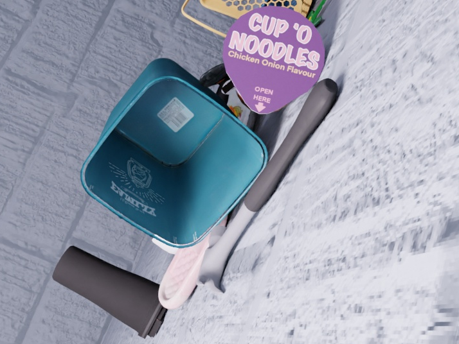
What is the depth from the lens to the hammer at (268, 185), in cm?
65.9
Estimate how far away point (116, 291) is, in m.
1.054
